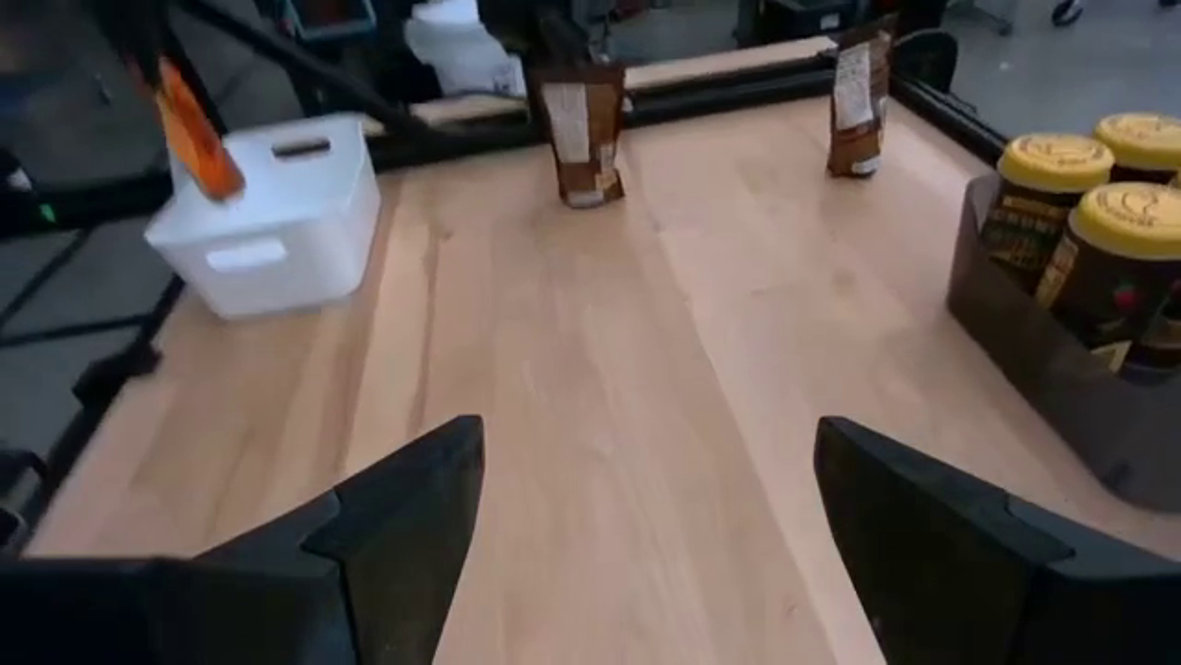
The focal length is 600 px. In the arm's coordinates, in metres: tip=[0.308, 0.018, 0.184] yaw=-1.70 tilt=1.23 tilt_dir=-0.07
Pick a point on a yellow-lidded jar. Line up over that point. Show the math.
Yellow-lidded jar: at (1056, 165)
Spot straight below the gripper: below the image
Offset right in the image ≈ 0.217 m
Offset up in the image ≈ 0.218 m
Image right, in the arm's axes = (cos(yaw), sin(yaw)) = (cos(-1.70), sin(-1.70)) = (-0.129, -0.992)
Image up, in the arm's axes = (-sin(yaw), cos(yaw)) = (0.992, -0.129)
Move = offset right · image right + offset up · image up = 0.217 · (-0.129, -0.992) + 0.218 · (0.992, -0.129) = (0.188, -0.243) m
Goal = tip + move = (0.308, 0.018) + (0.188, -0.243) = (0.496, -0.225) m
Length of the move = √(0.188² + (-0.243)²) = 0.307 m
Lined up to begin with (within 0.02 m)? 0.307 ≥ 0.02, so no
